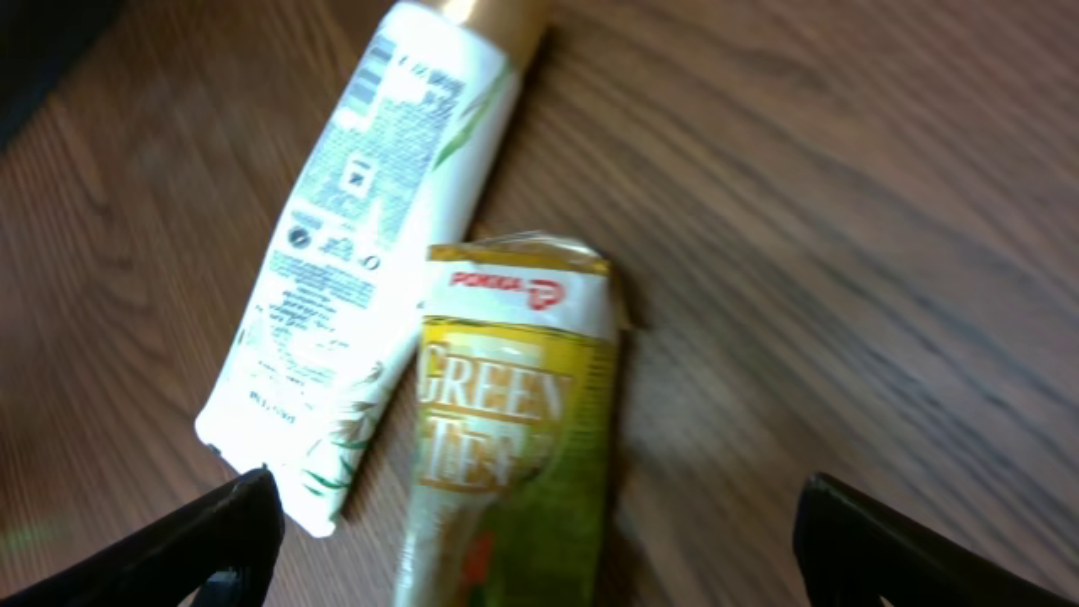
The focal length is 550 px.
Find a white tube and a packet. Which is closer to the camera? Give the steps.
White tube: pixel (383, 196), depth ~ 18.3 cm
Packet: pixel (518, 343), depth ~ 14.3 cm
Depths: 14.3 < 18.3
Answer: packet
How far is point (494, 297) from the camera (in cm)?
14.5
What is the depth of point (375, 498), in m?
0.210
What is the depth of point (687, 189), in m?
0.180
